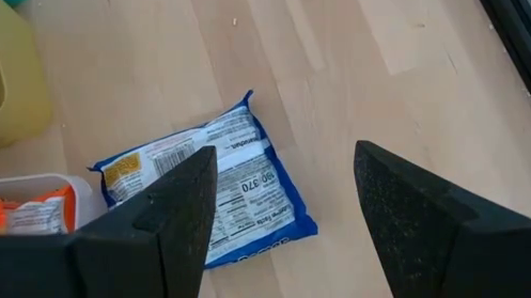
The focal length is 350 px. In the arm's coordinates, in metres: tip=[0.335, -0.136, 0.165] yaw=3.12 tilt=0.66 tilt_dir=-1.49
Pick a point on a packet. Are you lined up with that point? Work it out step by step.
Packet: pixel (262, 219)
Where the gripper would land if lowered vertically: (280, 189)
Error right in the picture ≈ -0.014 m
Error up in the picture ≈ -0.020 m
Picture right, in the arm's axes = (cos(yaw), sin(yaw)) = (cos(3.12), sin(3.12)) = (-1.000, 0.022)
Picture up, in the arm's axes = (-sin(yaw), cos(yaw)) = (-0.022, -1.000)
Move = error right × picture right + error up × picture up = -0.014 × (-1.000, 0.022) + (-0.020) × (-0.022, -1.000) = (0.014, 0.020) m
New position = tip + move = (0.335, -0.136) + (0.014, 0.020) = (0.349, -0.116) m
Length of the move = √(0.014² + 0.020²) = 0.024 m
Lined up (within 0.02 m)? 0.024 ≥ 0.02, so no
